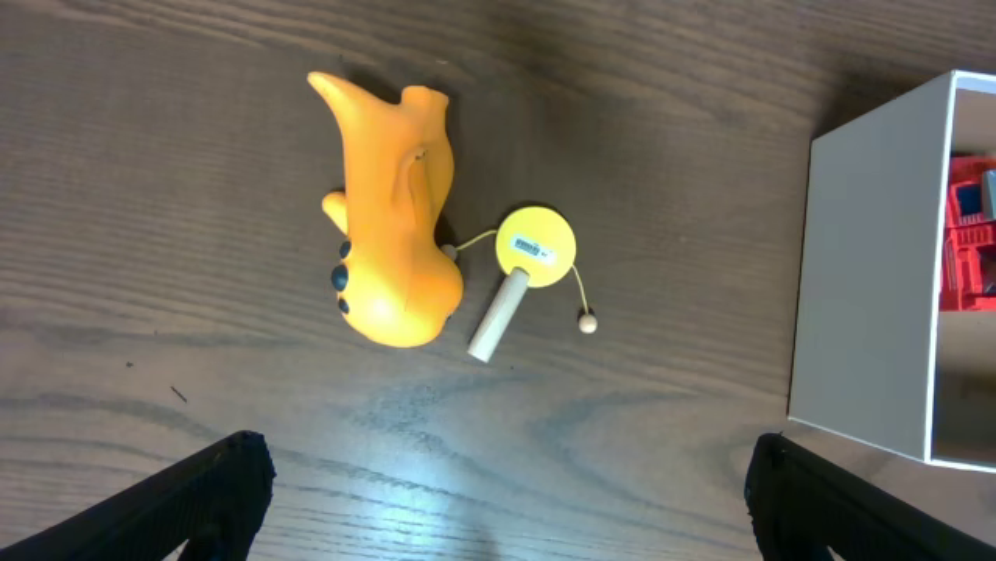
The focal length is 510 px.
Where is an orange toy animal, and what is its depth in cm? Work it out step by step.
Position in the image: (396, 278)
Edges: (378, 99), (400, 346)
Apparent size = √((400 - 378)² + (346 - 99)²) = 248 px
True size ≈ 13.0 cm
Distance = focal length · true size / apparent size = 510 · 13.0 / 248 = 26.7 cm
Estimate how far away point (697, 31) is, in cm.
33.9
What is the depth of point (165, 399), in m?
0.304
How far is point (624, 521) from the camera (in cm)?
31.5
